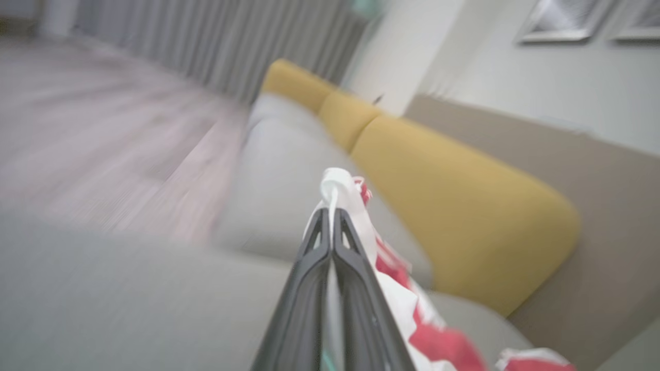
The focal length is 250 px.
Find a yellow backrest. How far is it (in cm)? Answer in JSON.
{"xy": [491, 222], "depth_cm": 67.0}
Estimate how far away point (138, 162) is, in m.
1.082
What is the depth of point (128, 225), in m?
0.775
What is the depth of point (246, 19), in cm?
291.3
